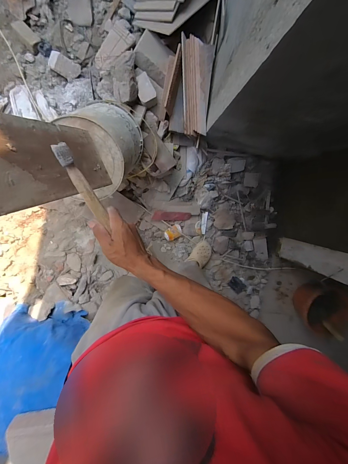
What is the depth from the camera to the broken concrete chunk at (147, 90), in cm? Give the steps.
Edge pixels: (137, 75), (153, 106)
Actual span parallel to the image plane: about 15.3 cm
Span in the image = sqrt((153 - 137)^2 + (106 - 75)^2) = 35 px
Focal length: about 240 px
Depth = focal length * actual span / span in the image = 240 * 15.3 / 35 = 104.9 cm
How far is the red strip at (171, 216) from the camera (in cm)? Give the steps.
Edge pixels: (151, 215), (191, 216)
Actual span parallel to the image plane: about 22.1 cm
Span in the image = sqrt((191 - 151)^2 + (216 - 215)^2) = 40 px
Depth = focal length * actual span / span in the image = 240 * 22.1 / 40 = 132.6 cm
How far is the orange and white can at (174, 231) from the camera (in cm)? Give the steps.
Edge pixels: (165, 237), (181, 228)
Actual span parallel to the image plane: about 10.6 cm
Span in the image = sqrt((181 - 165)^2 + (237 - 228)^2) = 18 px
Depth = focal length * actual span / span in the image = 240 * 10.6 / 18 = 141.3 cm
